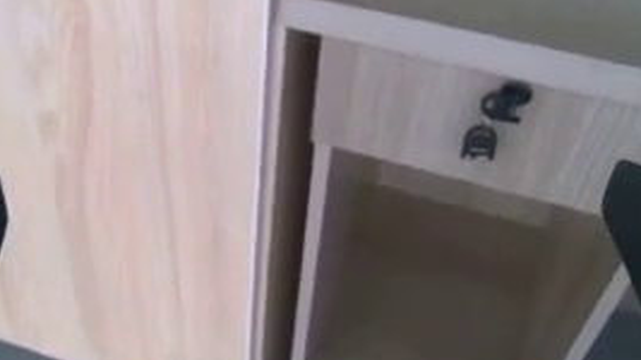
Does the spot at pixel [142, 128] or the spot at pixel [289, 243] sit farther from the camera? Answer in a sentence.
The spot at pixel [289, 243] is more distant.

The spot at pixel [598, 97] and the spot at pixel [522, 190]: which is further from the camera? Answer in a sentence.
I think the spot at pixel [522, 190].

Pick the nearer of the lock at [486, 140] and the spot at pixel [505, 198]. Tell me briefly.
The lock at [486, 140].

